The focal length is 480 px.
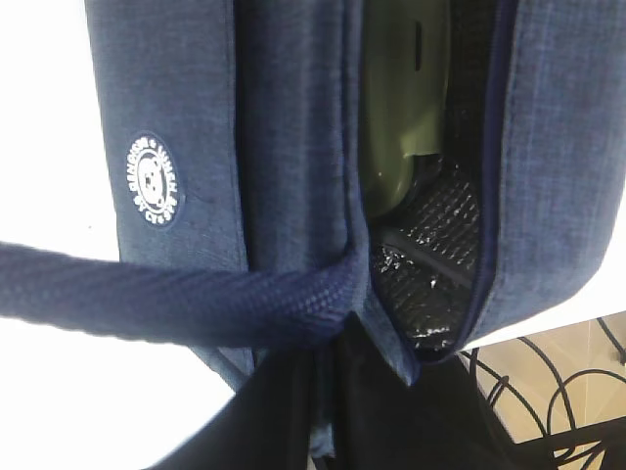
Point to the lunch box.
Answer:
(401, 99)

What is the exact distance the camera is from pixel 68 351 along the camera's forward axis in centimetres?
27.4

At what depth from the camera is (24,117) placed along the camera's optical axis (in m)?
0.24

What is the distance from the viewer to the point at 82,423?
0.931 feet

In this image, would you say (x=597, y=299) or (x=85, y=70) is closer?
(x=85, y=70)

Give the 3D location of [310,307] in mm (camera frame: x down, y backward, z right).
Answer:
(17, -94, -1)

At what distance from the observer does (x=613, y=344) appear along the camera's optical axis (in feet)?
4.24

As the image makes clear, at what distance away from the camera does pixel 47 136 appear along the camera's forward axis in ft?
0.82

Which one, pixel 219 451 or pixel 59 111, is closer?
pixel 219 451

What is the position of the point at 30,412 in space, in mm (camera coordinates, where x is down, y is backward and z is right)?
(109, -274, -160)

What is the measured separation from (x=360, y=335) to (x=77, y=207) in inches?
8.28

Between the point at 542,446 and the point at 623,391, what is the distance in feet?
3.60

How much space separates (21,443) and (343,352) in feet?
0.89

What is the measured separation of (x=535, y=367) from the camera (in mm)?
1277

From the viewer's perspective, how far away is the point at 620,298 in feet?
1.28

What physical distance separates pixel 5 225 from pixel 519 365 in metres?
1.28

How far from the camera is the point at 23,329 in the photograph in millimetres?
264

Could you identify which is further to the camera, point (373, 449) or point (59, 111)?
point (59, 111)
